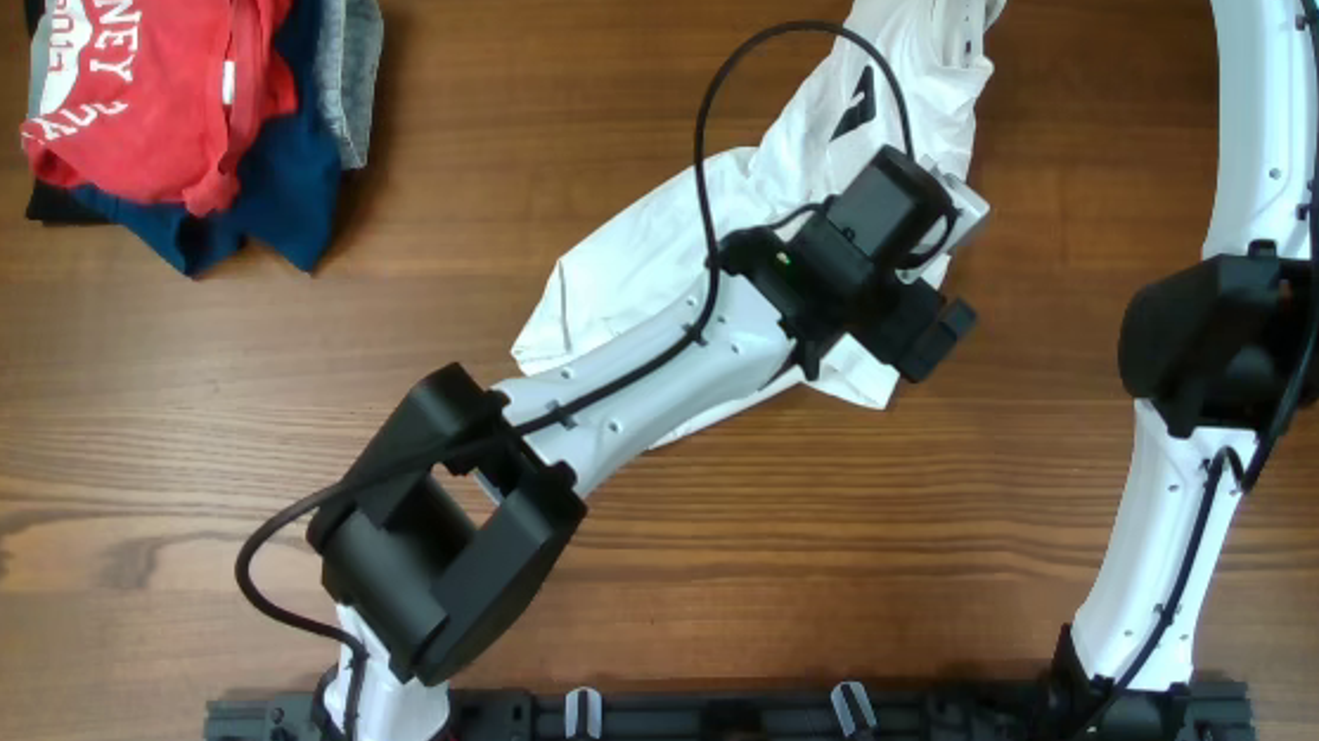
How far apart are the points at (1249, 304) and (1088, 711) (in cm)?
30.2
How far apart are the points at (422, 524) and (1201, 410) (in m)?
0.429
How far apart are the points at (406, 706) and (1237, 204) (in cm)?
51.3
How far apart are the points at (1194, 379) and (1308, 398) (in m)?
0.062
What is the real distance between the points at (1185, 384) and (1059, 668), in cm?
25.3
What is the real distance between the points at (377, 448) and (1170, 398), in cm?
41.2
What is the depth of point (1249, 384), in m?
0.573
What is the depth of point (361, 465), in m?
0.473
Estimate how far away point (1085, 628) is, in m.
0.693
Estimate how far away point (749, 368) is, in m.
0.565
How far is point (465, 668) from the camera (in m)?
0.507
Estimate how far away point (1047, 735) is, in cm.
71.7
